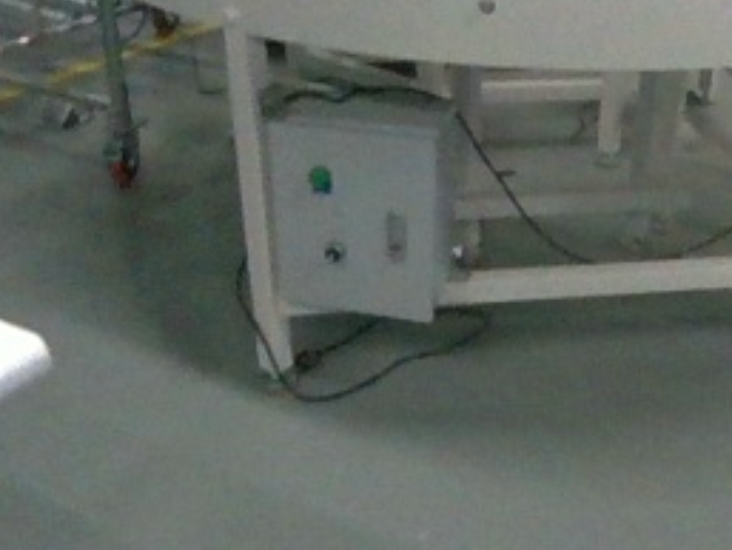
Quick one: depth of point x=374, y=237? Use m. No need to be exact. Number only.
1.75

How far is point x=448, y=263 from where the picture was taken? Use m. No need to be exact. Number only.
1.82

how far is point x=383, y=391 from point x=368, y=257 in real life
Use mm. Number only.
265

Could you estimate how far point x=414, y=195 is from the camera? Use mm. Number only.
1706

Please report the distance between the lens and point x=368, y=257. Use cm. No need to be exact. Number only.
177

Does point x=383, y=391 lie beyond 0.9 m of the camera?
Yes

